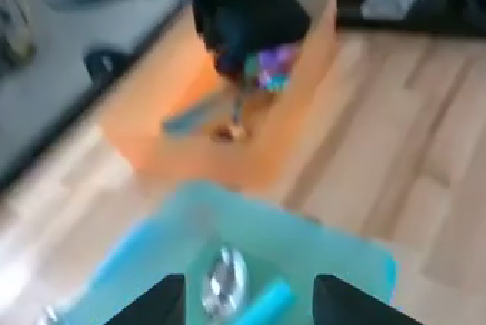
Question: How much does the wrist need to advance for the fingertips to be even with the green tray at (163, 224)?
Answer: 27.9 centimeters in the pointing direction.

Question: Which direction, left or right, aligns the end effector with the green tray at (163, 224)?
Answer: From what I can see, left.

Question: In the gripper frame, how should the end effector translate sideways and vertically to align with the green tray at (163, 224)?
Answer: Move the gripper 5.0 centimeters left and 9.0 centimeters down.

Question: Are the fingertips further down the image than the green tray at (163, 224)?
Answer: Yes.

